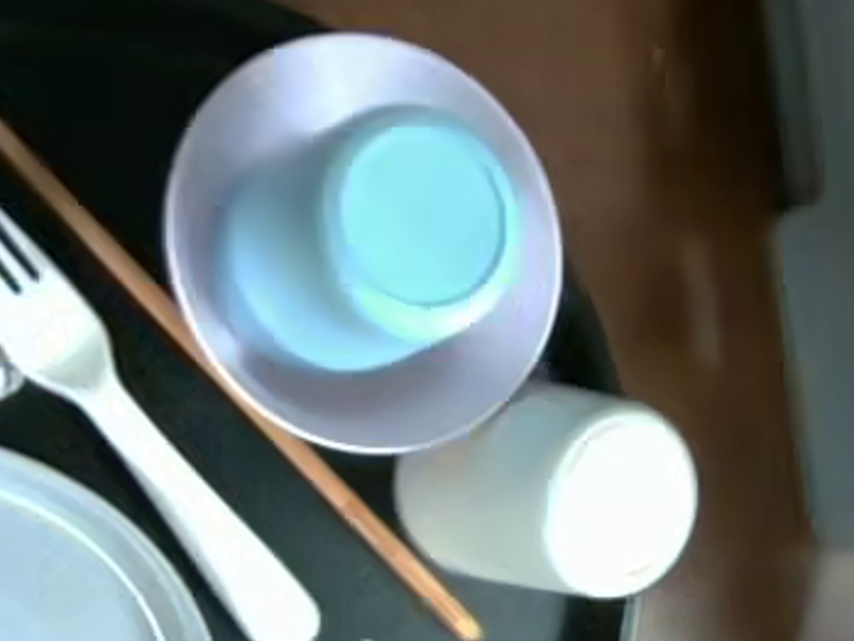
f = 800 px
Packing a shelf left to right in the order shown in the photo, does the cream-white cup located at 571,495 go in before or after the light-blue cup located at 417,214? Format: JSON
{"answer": "after"}

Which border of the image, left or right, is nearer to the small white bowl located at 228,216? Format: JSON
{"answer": "left"}

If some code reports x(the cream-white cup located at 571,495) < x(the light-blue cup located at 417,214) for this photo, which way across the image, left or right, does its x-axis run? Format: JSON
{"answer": "left"}

